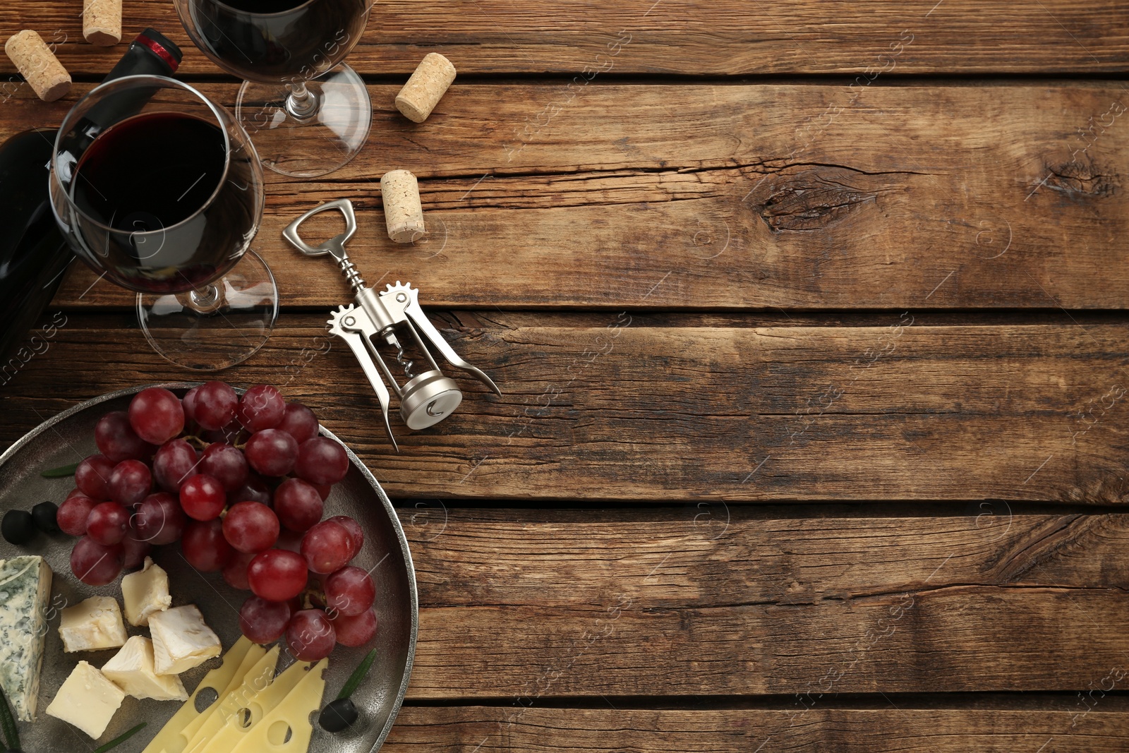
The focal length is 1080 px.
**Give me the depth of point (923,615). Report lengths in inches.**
26.2 inches

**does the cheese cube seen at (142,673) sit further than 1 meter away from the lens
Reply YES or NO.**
NO

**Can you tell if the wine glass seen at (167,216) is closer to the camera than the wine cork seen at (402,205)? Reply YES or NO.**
YES

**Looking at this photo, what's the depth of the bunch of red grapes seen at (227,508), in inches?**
22.7 inches

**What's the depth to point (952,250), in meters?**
0.715 meters

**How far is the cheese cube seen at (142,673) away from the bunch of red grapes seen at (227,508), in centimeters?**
9.6 centimeters

